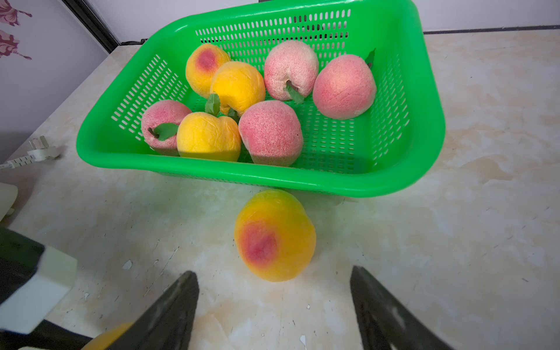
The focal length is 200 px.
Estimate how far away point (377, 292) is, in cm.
7.7
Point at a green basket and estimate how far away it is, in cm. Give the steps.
Location: (366, 156)
Endpoints: (99, 98), (438, 98)
Size in the image = 438 - 99 = 339 px
Physical size ≈ 37.8 cm
Depth = focal length × physical size / size in the image = 200 × 37.8 / 339 = 22.3 cm
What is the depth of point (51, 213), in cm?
31.7
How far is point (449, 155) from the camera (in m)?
0.226
